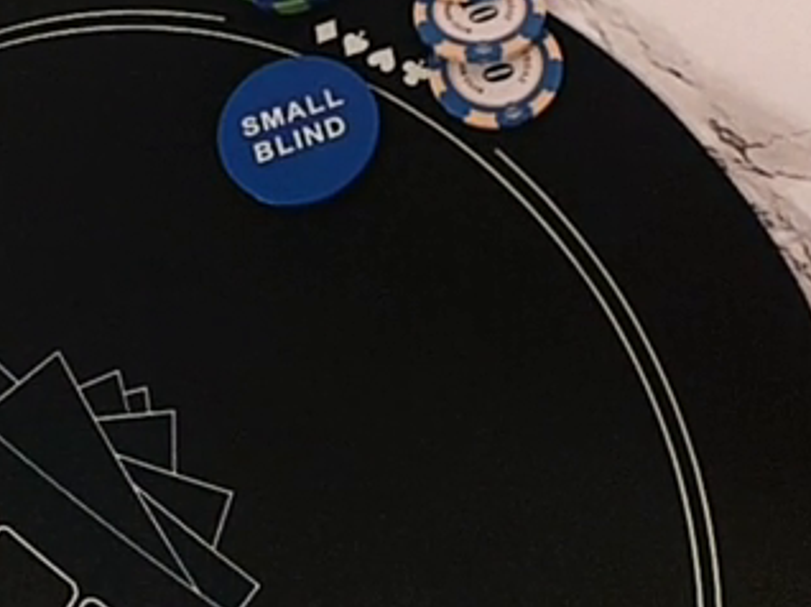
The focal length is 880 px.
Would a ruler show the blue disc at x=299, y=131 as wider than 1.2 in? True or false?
True
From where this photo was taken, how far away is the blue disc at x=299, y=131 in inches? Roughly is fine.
About 10 in
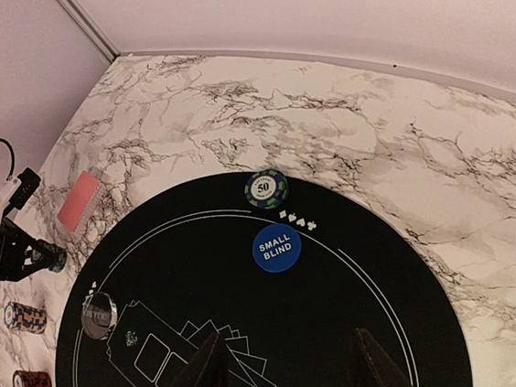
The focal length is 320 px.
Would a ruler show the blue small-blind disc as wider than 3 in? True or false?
False
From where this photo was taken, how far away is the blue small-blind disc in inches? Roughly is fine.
About 12 in
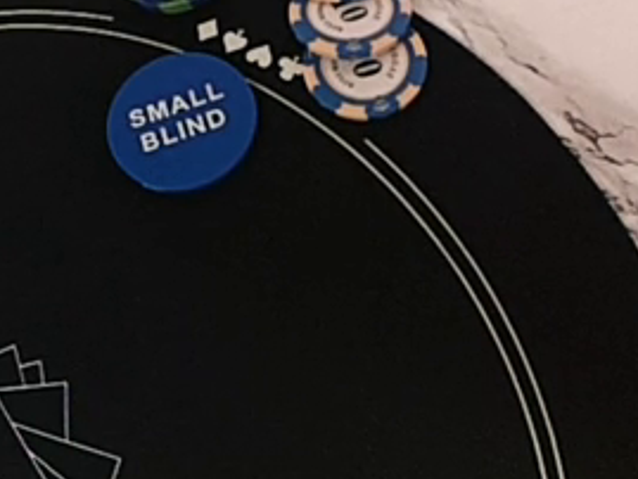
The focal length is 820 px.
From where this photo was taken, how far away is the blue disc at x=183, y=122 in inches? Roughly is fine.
About 10 in
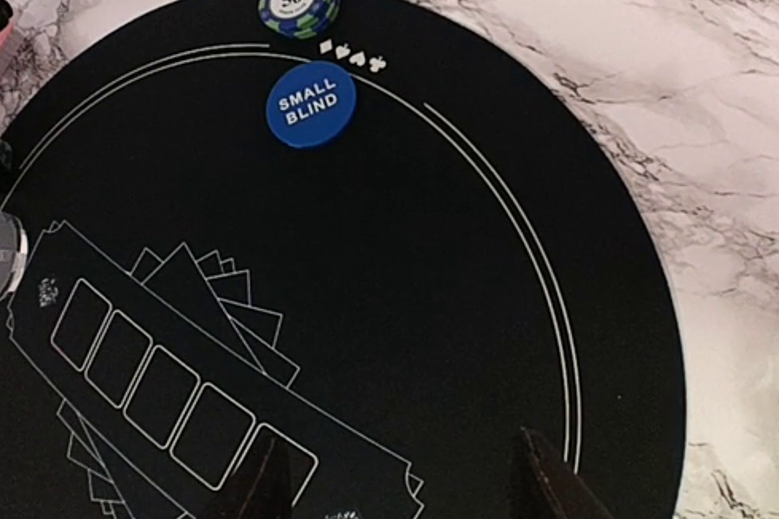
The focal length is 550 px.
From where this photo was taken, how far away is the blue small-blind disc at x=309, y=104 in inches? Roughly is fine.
About 11 in
